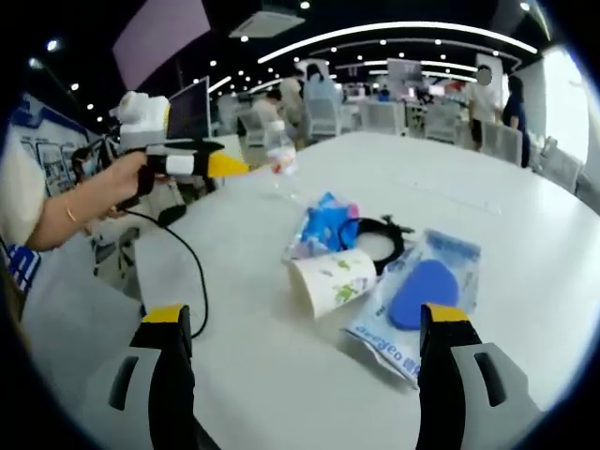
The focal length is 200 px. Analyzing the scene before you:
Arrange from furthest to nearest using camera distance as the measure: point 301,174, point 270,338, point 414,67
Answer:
point 414,67
point 301,174
point 270,338

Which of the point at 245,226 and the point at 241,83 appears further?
the point at 241,83

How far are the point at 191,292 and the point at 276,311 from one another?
144 millimetres

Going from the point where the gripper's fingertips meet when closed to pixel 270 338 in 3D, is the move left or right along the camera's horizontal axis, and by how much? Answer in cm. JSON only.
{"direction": "left", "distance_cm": 4.8}

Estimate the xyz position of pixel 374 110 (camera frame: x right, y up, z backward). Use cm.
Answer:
(83.2, 130.8, -197.7)

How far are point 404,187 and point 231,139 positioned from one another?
73.15 inches

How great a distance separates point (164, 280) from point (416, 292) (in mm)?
391

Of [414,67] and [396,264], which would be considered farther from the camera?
[414,67]

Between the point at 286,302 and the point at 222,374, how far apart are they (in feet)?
0.395

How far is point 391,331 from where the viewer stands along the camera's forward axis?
0.555ft

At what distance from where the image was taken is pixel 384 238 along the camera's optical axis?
0.296m

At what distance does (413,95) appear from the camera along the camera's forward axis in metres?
2.269

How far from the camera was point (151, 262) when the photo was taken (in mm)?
326

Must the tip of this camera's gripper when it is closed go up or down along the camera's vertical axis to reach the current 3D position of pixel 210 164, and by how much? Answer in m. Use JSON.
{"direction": "up", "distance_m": 0.120}

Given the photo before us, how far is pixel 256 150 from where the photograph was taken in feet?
8.730

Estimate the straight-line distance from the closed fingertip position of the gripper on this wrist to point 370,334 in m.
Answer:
0.086

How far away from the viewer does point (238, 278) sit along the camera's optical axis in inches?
10.73

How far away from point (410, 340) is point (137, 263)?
518 mm

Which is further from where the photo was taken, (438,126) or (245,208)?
(438,126)

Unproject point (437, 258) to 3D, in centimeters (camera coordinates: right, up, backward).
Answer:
(18.5, -5.2, -22.7)

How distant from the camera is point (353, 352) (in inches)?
6.49

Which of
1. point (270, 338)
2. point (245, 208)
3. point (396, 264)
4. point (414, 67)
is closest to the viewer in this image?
point (270, 338)

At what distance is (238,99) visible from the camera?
165.16 inches

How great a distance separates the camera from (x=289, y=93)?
2480 mm

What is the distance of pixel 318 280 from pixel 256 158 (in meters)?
2.855

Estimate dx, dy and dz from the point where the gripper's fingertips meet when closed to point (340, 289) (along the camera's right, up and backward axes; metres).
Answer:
(0.024, -0.010, -0.054)

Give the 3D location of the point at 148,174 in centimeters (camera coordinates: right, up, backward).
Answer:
(-21.4, 6.4, -20.7)
